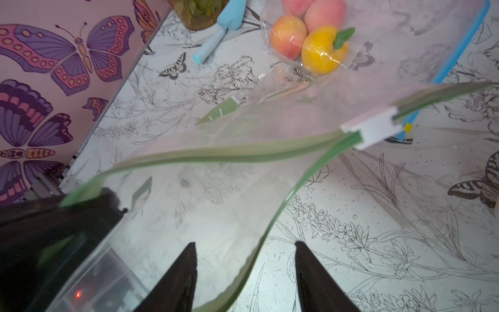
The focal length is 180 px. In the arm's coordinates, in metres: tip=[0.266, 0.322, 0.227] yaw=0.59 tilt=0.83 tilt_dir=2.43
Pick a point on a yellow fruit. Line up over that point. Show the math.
Yellow fruit: at (321, 59)
Spot straight below the gripper: (282, 229)
Offset right in the picture ≈ 0.085 m
Offset up in the picture ≈ 0.252 m
Picture right, in the arm's axes = (cos(yaw), sin(yaw)) = (cos(0.59), sin(0.59)) = (0.831, 0.556)
Picture up, in the arm's axes = (-sin(yaw), cos(yaw)) = (-0.556, 0.831)
Move = offset right × picture right + offset up × picture up = 0.085 × (0.831, 0.556) + 0.252 × (-0.556, 0.831) = (-0.069, 0.257) m
New position = tip + move = (0.266, 0.322) + (-0.069, 0.257) = (0.197, 0.579) m
Length of the move = √((-0.069)² + 0.257²) = 0.266 m
Lined up before moving (within 0.02 m)? 0.266 ≥ 0.02, so no
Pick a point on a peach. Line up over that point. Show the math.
Peach: at (288, 33)
Spot straight below the gripper: (282, 229)
Offset right in the picture ≈ 0.037 m
Offset up in the picture ≈ 0.306 m
Picture right, in the arm's axes = (cos(yaw), sin(yaw)) = (cos(0.59), sin(0.59)) = (0.831, 0.556)
Picture up, in the arm's axes = (-sin(yaw), cos(yaw)) = (-0.556, 0.831)
Move = offset right × picture right + offset up × picture up = 0.037 × (0.831, 0.556) + 0.306 × (-0.556, 0.831) = (-0.139, 0.275) m
New position = tip + move = (0.266, 0.322) + (-0.139, 0.275) = (0.127, 0.597) m
Length of the move = √((-0.139)² + 0.275²) = 0.308 m
Lined up before moving (within 0.02 m)? 0.308 ≥ 0.02, so no
